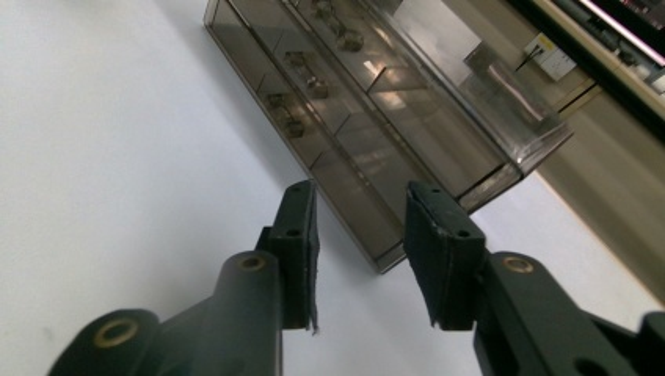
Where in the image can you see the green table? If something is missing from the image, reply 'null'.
null
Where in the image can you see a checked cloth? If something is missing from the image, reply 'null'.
null
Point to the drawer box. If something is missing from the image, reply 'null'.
(377, 101)
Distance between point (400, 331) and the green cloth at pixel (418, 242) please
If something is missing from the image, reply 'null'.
null
